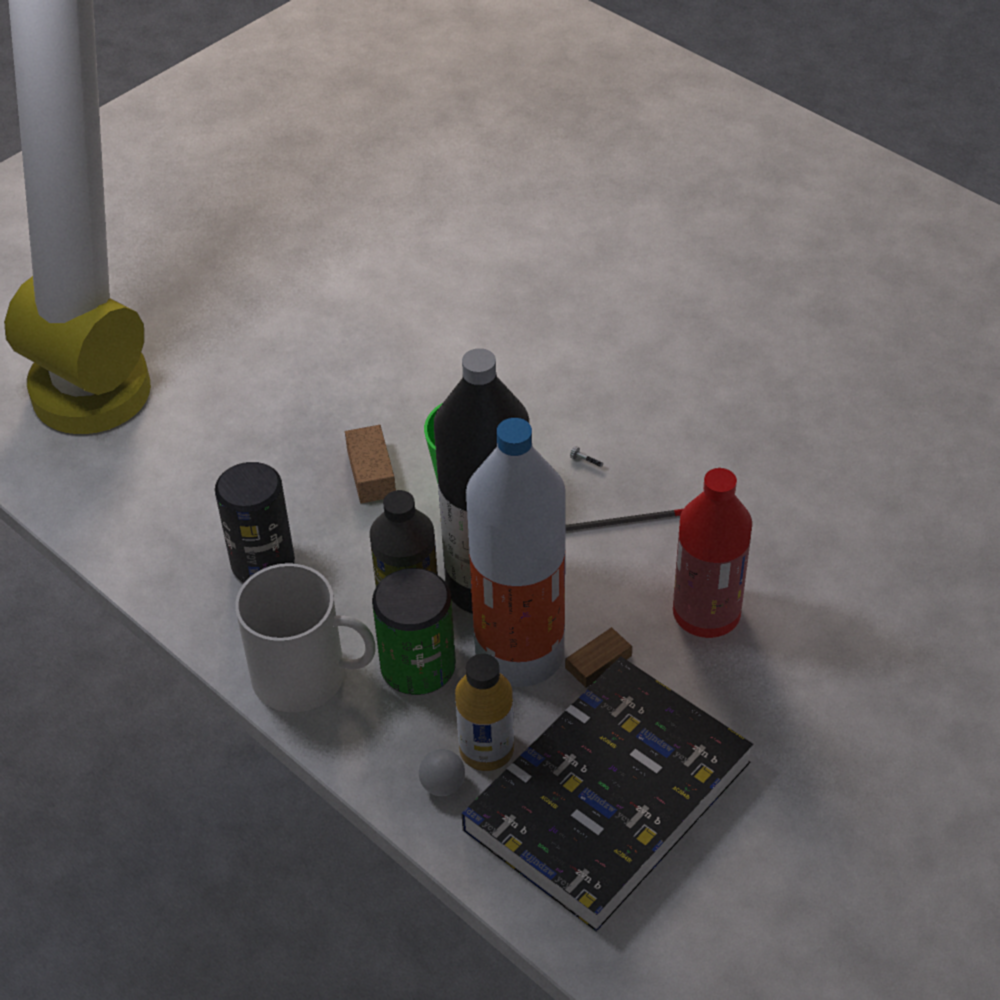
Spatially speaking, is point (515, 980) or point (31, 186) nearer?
point (31, 186)

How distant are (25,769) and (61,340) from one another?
1106mm

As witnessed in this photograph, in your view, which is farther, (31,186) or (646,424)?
(646,424)

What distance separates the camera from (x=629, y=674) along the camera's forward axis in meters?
1.674

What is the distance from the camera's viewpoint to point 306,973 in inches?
99.00

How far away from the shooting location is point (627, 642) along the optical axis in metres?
1.716

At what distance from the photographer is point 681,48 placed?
240.8 centimetres

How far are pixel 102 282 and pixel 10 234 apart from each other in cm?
38.0

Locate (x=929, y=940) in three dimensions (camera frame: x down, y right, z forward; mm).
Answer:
(379, 369, 1518)

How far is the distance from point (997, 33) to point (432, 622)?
2.923m

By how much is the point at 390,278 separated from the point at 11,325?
454 millimetres

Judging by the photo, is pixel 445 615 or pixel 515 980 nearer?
pixel 445 615

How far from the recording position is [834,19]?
4.072 meters

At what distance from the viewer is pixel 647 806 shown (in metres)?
1.577

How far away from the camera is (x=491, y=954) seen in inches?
99.52

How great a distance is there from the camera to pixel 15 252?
2.154 metres

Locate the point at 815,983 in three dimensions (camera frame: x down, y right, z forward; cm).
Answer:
(40.9, 26.7, 149.4)
